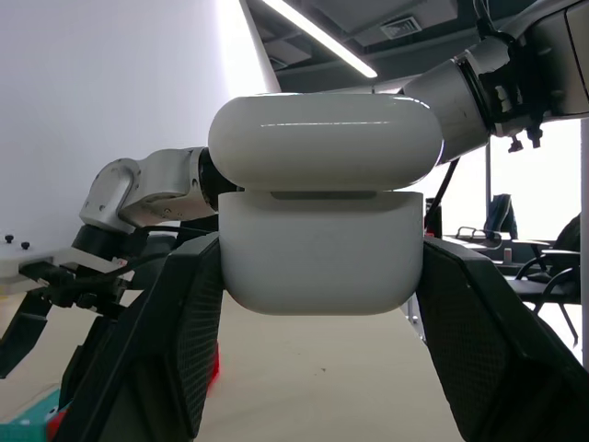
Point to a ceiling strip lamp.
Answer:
[317,35]

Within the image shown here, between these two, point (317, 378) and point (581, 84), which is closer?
point (581, 84)

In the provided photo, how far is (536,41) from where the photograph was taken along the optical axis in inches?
8.94

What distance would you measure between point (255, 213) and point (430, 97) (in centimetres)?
22.5

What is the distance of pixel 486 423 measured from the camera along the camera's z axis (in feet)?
0.212

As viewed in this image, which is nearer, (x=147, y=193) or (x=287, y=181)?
(x=287, y=181)

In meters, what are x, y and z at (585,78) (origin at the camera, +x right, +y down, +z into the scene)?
(0.175, -0.087, 0.213)

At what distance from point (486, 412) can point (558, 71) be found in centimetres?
24.6

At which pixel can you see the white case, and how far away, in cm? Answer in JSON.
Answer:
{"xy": [324, 203], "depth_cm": 8.5}

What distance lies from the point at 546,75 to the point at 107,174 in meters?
0.352

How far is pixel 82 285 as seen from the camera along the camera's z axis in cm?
28.1

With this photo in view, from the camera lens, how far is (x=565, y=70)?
22.1 centimetres

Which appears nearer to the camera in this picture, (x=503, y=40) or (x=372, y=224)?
(x=372, y=224)

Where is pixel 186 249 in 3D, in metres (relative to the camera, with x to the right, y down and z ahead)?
(-0.025, 0.006, 0.084)

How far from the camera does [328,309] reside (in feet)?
0.281

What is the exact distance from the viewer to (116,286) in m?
0.304

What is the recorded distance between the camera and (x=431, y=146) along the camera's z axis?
0.074 metres

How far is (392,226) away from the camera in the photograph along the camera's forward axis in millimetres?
83

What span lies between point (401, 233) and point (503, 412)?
0.128 ft
